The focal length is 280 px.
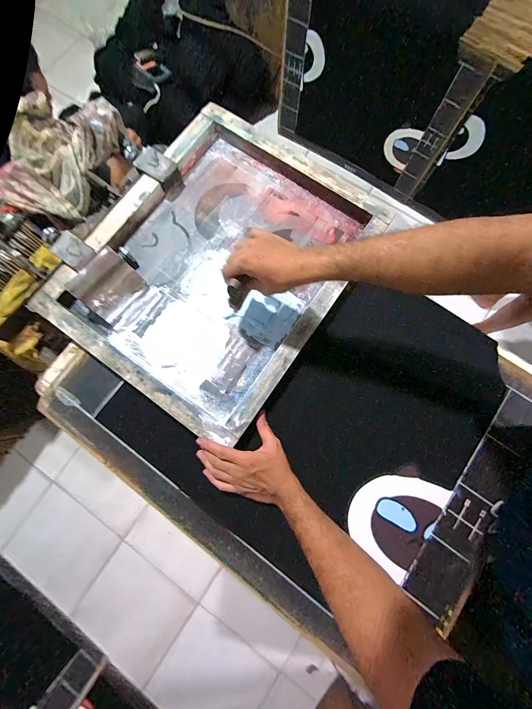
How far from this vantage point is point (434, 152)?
1.171 meters

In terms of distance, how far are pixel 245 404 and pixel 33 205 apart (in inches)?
23.84

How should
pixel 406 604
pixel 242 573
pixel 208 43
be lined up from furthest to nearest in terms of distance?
pixel 208 43 → pixel 242 573 → pixel 406 604

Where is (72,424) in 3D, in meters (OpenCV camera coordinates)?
(-0.355, 0.129, 0.506)

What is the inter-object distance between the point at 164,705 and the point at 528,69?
2.562 metres

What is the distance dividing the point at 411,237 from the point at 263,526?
0.509 meters

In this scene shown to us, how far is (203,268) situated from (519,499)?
696 millimetres

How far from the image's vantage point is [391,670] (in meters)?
0.249

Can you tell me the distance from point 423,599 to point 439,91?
1493 millimetres

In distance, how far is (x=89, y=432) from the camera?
0.504 m

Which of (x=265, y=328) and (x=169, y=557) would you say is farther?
(x=169, y=557)

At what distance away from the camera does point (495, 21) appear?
2.850 feet

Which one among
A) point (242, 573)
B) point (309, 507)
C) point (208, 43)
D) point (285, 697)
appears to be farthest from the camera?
point (208, 43)

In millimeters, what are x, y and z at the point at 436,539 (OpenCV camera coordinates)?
(288, 312, 464)

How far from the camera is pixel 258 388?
48.4 cm

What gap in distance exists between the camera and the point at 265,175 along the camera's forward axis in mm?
606

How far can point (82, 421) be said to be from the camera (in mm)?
506

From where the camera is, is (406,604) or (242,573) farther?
(242,573)

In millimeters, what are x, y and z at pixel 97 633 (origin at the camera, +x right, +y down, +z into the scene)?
(-675, 1121, 1106)

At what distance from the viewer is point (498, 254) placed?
0.923 feet

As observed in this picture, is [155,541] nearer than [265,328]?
No

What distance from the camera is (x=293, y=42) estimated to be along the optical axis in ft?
3.716

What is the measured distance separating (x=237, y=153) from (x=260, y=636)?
1.671 meters
